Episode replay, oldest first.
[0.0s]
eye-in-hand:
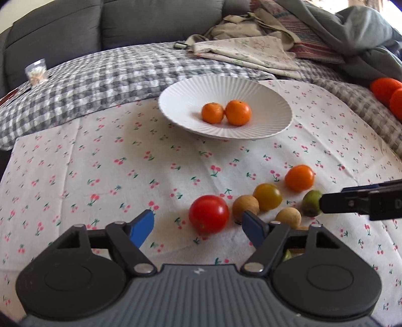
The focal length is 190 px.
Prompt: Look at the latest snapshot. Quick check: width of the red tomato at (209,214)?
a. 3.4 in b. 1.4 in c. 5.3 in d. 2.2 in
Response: b

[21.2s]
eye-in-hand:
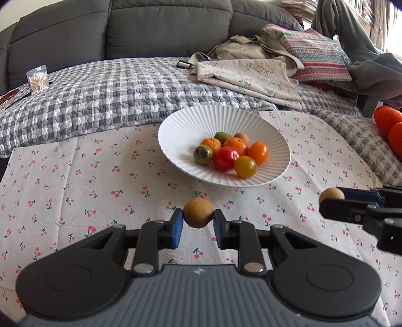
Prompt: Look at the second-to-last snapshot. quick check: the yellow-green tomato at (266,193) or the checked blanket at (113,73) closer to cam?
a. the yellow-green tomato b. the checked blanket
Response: a

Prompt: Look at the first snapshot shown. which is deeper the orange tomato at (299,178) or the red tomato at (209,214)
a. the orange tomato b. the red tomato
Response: a

